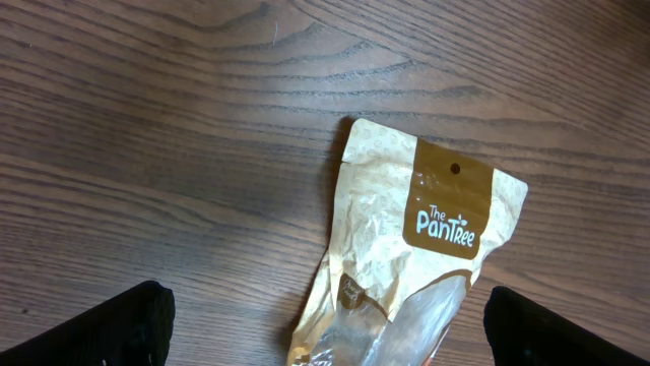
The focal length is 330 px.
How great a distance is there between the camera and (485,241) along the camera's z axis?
0.744 feet

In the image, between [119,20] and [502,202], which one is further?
[502,202]

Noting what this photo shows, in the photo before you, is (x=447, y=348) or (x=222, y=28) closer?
(x=222, y=28)

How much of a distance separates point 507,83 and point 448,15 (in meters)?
0.063

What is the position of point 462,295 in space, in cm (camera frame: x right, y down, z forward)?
(10.1, 8.3, 24.4)

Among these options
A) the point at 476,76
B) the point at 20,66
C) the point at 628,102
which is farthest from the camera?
the point at 628,102

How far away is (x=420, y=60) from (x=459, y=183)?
0.272ft

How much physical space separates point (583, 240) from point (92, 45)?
0.378 metres

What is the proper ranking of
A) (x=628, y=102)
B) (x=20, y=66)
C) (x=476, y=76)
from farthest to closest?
(x=628, y=102), (x=476, y=76), (x=20, y=66)

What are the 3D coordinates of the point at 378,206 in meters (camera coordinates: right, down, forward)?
(0.031, 0.014, 0.194)

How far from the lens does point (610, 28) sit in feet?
0.753

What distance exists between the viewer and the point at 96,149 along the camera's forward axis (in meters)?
0.189

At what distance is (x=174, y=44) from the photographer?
7.17 inches

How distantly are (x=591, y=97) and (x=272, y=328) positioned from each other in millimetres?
290

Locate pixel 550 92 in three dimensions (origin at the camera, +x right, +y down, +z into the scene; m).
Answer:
(0.161, -0.066, 0.234)

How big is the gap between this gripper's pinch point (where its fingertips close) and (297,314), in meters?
0.161

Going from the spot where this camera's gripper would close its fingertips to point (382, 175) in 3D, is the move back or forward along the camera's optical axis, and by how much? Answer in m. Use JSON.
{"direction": "forward", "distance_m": 0.101}

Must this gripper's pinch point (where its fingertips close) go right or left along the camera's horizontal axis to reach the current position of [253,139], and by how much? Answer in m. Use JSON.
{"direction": "left", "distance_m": 0.044}

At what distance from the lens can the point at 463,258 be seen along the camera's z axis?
0.217m

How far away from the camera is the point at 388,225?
0.195 metres

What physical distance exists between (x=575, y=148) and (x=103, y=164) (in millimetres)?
327

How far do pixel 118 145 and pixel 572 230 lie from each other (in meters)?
0.340

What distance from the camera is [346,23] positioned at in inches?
7.72

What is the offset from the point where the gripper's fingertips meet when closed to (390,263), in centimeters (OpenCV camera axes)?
(4.0, 1.5, 10.4)

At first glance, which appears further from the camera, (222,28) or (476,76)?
(476,76)

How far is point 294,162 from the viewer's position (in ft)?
0.696

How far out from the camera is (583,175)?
258 millimetres
